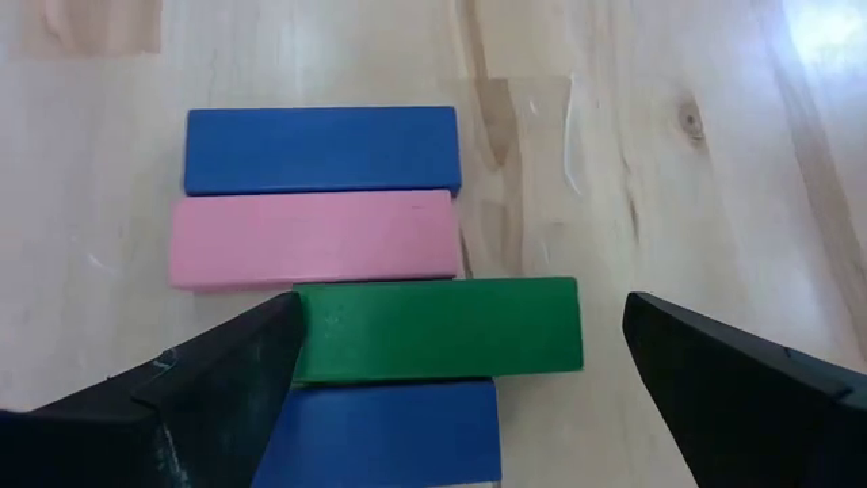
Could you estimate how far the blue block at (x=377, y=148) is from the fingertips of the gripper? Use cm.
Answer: 5.2 cm.
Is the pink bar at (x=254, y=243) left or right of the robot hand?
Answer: Left.
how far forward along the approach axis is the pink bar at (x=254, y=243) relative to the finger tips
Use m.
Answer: 0.010 m.
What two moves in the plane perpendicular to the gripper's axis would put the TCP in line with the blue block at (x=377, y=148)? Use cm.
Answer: Left by 2.5 cm and up by 3.7 cm.
